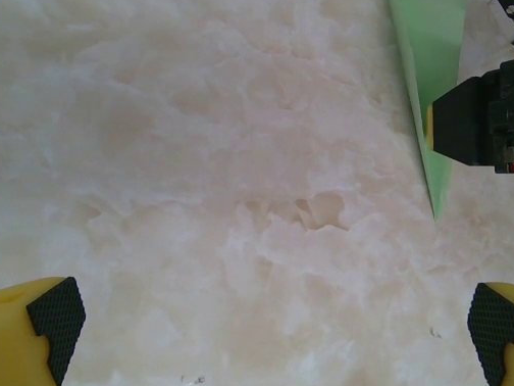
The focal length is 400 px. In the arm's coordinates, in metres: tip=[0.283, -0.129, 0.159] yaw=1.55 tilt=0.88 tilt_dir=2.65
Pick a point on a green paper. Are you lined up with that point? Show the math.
Green paper: pixel (427, 6)
Where the gripper would land if it went straight down: (147, 286)
Offset right in the picture ≈ 0.214 m
Offset up in the picture ≈ 0.235 m
Picture right, in the arm's axes = (cos(yaw), sin(yaw)) = (cos(1.55), sin(1.55)) = (0.021, 1.000)
Picture up, in the arm's axes = (-sin(yaw), cos(yaw)) = (-1.000, 0.021)
Move = offset right · picture right + offset up · picture up = 0.214 · (0.021, 1.000) + 0.235 · (-1.000, 0.021) = (-0.231, 0.219) m
Goal = tip + move = (0.283, -0.129) + (-0.231, 0.219) = (0.052, 0.090) m
Distance to move = √((-0.231)² + 0.219²) = 0.318 m
Lined up (within 0.02 m)? 0.318 ≥ 0.02, so no
